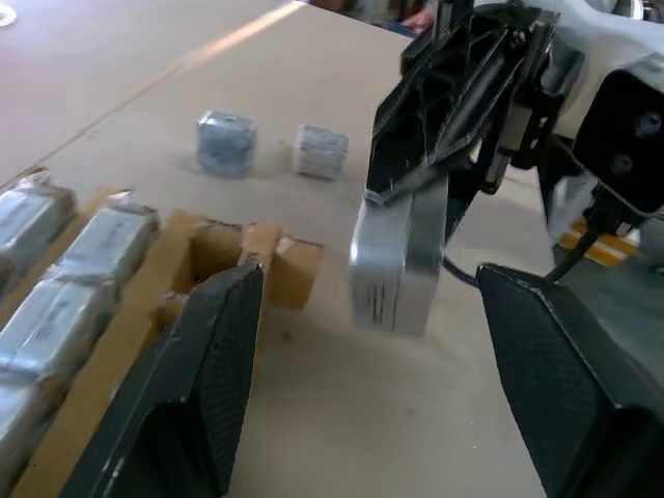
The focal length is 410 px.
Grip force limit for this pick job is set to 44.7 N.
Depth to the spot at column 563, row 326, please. around 6.7 cm
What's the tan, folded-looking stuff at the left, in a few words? Cardboard packaging with dividers
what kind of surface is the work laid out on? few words Smooth beige tabletop
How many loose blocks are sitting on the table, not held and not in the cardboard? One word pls Two
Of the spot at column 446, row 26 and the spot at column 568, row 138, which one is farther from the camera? the spot at column 568, row 138
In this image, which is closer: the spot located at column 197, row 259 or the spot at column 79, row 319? the spot at column 79, row 319
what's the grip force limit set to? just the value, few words 44.7 N
